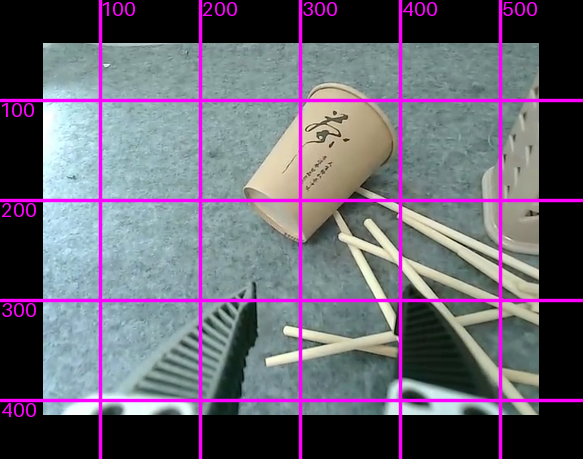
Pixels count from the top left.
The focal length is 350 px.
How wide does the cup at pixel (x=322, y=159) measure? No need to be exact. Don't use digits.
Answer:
fifty-four millimetres
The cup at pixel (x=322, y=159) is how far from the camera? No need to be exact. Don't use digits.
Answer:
one hundred ninety-one millimetres
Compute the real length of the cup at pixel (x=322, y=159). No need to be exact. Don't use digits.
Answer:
ninety-four millimetres
